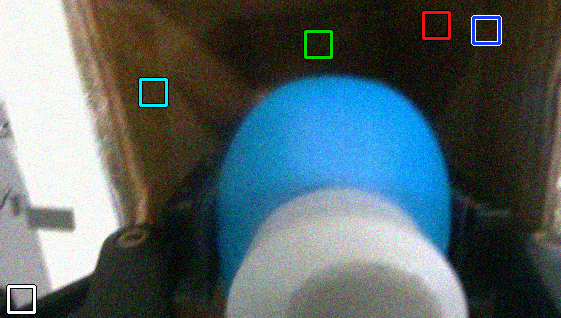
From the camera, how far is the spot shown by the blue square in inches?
Approx. 3.3 in
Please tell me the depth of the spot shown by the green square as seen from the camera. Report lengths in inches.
Approx. 7.9 in
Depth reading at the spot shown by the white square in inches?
Approx. 47.6 in
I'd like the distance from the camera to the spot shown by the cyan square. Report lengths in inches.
Approx. 3.6 in
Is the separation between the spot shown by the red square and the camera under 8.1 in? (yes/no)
Yes
